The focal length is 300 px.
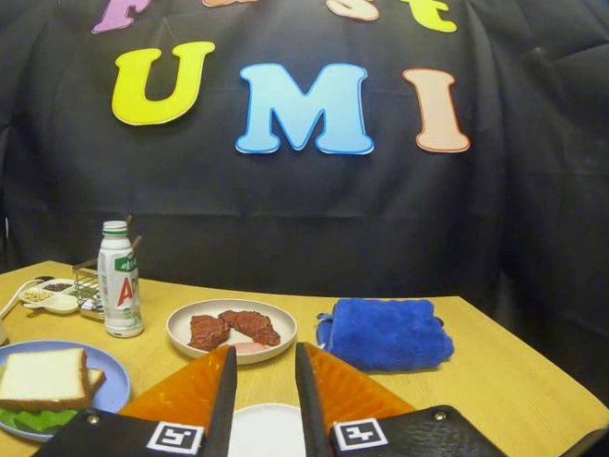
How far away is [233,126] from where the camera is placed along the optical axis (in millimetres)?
671

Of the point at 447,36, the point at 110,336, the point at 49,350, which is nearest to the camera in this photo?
the point at 49,350

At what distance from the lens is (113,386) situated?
22.7cm

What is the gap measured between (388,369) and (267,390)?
0.155 meters

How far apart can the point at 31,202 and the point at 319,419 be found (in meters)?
1.021

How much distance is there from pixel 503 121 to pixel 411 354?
79.0 centimetres

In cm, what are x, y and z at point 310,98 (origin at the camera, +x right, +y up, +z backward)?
(2.4, 36.5, -66.7)

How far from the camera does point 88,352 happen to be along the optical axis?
0.255 meters

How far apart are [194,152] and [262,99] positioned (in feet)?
0.753

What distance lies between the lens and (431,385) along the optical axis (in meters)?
0.301

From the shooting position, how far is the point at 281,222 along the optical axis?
27.22 inches

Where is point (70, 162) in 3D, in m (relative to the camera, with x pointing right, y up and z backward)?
(-0.655, 0.214, -0.628)

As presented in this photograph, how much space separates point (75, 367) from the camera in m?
0.205

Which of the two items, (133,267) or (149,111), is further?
(149,111)

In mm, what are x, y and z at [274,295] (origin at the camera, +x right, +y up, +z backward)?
(-61, -166, -620)

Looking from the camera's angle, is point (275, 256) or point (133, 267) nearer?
point (133, 267)

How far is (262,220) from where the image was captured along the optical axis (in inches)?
27.12

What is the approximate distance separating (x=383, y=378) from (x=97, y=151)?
866 millimetres

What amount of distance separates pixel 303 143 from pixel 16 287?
790 millimetres

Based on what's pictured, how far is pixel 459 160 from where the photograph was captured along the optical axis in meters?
0.687

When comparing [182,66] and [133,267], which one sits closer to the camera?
[133,267]

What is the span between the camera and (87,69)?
60.2 cm

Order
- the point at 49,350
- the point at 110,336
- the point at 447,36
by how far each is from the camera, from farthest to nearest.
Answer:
the point at 447,36
the point at 110,336
the point at 49,350
